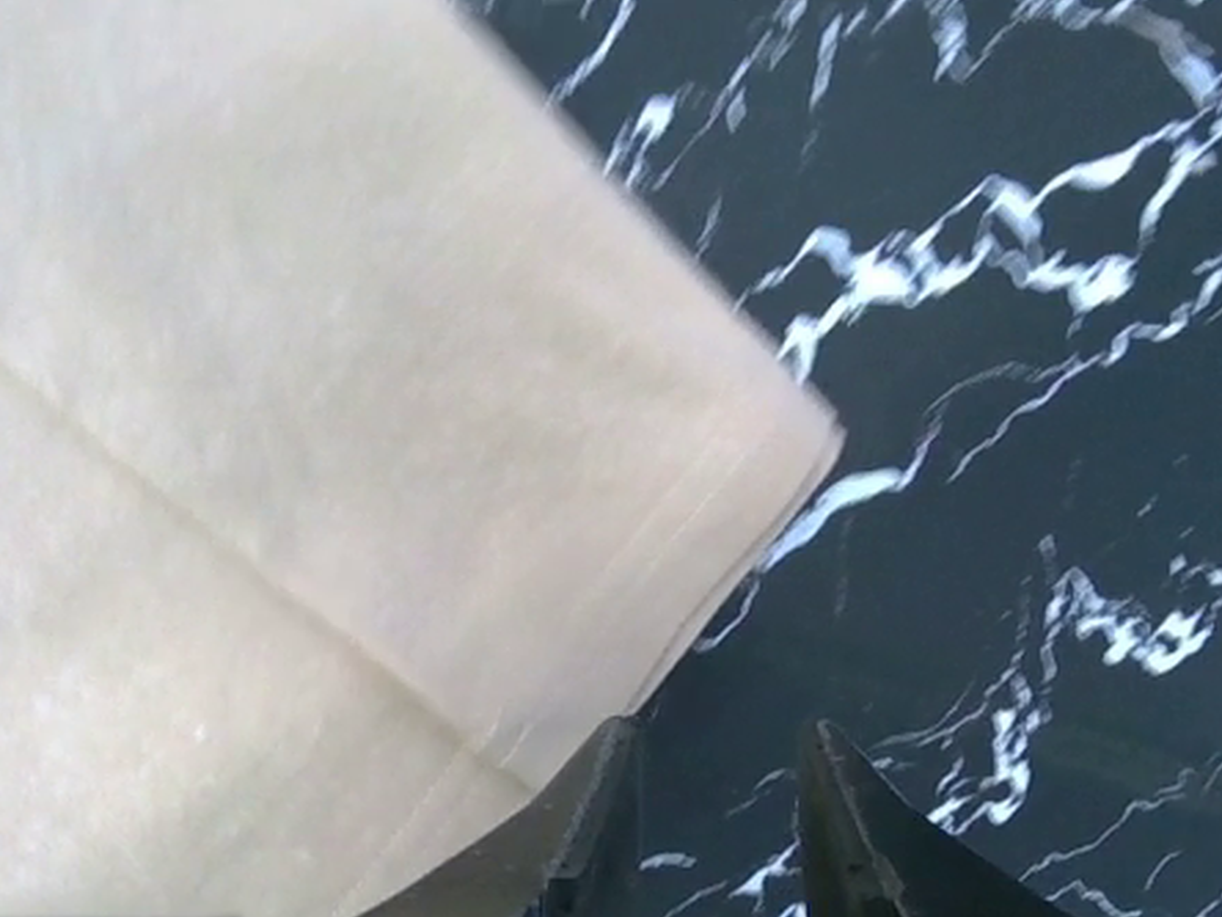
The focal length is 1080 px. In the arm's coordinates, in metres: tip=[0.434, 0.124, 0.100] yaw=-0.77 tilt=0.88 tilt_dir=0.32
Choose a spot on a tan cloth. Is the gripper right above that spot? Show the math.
Tan cloth: at (312, 455)
Going straight down, the gripper lands at: (524, 657)
Offset right in the image ≈ -0.040 m
Offset up in the image ≈ 0.041 m
Image right, in the arm's axes = (cos(yaw), sin(yaw)) = (cos(-0.77), sin(-0.77)) = (0.718, -0.696)
Image up, in the arm's axes = (-sin(yaw), cos(yaw)) = (0.696, 0.718)
Move = offset right × image right + offset up × image up = -0.040 × (0.718, -0.696) + 0.041 × (0.696, 0.718) = (0.000, 0.057) m
Target = tip + move = (0.434, 0.124) + (0.000, 0.057) = (0.434, 0.181) m
Length of the move = √(0.000² + 0.057²) = 0.057 m
Lined up (within 0.02 m)? 0.057 ≥ 0.02, so no
